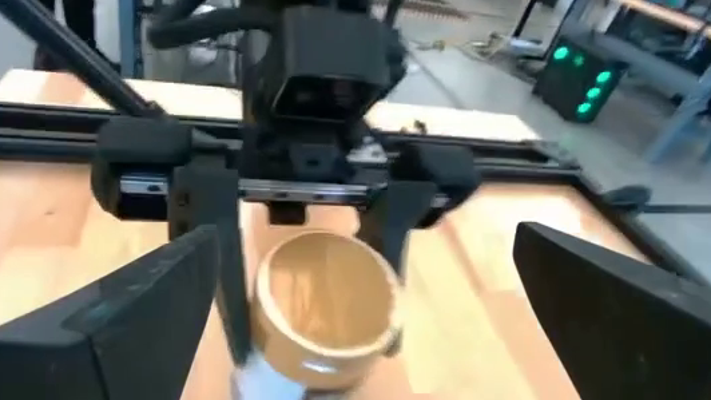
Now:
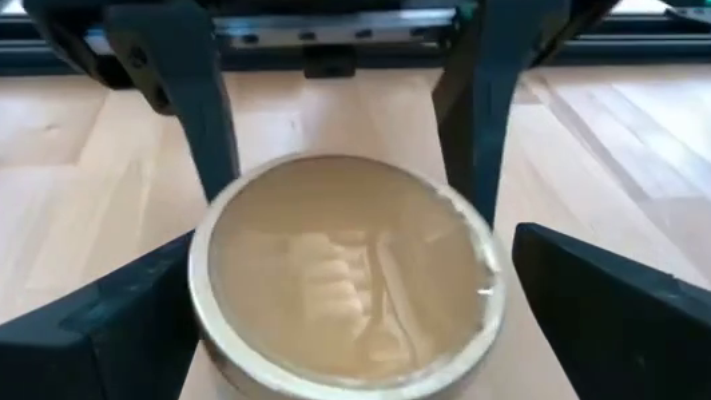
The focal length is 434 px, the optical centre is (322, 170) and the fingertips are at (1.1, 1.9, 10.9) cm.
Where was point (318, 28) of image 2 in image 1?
[290, 191]
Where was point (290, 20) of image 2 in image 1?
[272, 183]
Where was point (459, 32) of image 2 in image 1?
[371, 201]
